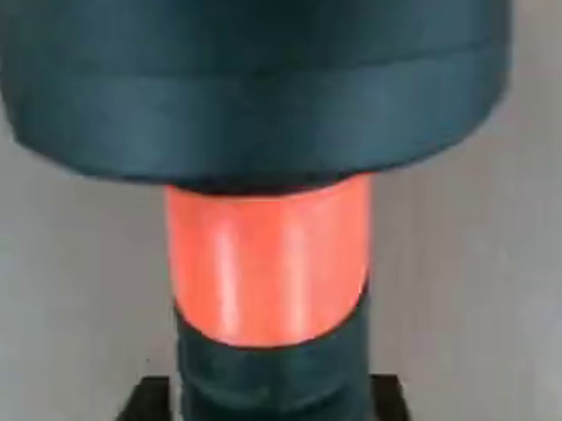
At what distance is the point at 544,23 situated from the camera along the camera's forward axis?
0.146 m

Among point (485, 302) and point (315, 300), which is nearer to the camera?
point (315, 300)

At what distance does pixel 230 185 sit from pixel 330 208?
0.065 ft

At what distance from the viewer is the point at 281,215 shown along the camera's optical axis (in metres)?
0.088

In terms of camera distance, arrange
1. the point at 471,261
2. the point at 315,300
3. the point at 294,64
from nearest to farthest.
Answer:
the point at 294,64 → the point at 315,300 → the point at 471,261

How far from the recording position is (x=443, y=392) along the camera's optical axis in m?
0.166

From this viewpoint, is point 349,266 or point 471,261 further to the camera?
point 471,261

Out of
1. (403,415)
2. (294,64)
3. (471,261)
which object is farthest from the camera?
(471,261)

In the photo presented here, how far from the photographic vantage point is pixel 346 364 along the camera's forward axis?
0.103 meters

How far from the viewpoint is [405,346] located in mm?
164

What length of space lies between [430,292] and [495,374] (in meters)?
0.028

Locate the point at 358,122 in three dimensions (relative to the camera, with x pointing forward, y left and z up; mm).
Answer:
(71, -9, 10)

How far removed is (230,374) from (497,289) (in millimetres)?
88

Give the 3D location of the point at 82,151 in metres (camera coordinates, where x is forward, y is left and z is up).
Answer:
(0.073, 0.022, 0.007)

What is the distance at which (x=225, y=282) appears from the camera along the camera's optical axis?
0.300ft

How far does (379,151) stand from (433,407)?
114 millimetres

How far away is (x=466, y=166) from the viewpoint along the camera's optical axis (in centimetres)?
15.4

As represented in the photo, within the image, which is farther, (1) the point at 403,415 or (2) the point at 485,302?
(2) the point at 485,302

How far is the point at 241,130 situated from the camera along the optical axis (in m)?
0.069

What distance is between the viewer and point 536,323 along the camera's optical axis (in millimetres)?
160

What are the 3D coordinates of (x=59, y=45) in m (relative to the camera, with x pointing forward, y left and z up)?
(0.070, 0.024, 0.018)

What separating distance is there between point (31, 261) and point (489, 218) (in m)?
0.117

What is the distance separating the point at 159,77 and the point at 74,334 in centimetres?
12.0
